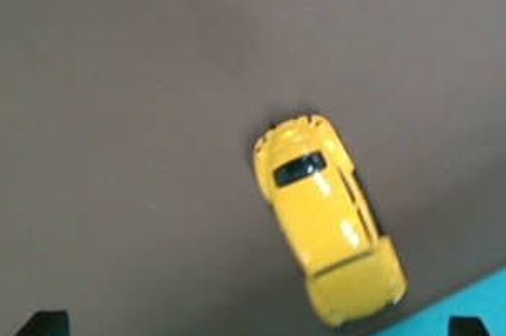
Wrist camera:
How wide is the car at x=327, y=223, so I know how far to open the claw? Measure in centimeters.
Roughly 4.5 cm.

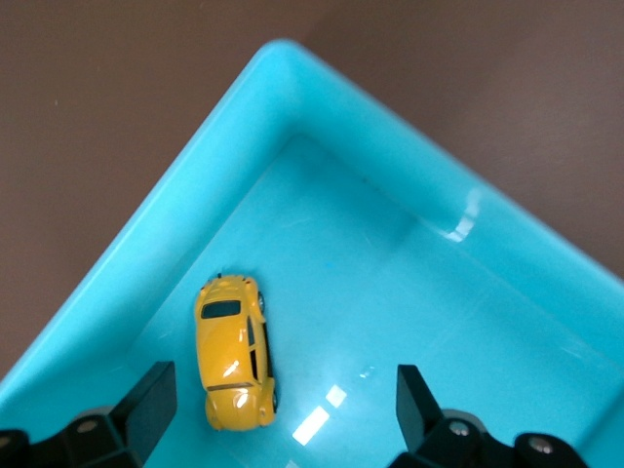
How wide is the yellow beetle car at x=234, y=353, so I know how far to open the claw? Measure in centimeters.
Roughly 4.8 cm.

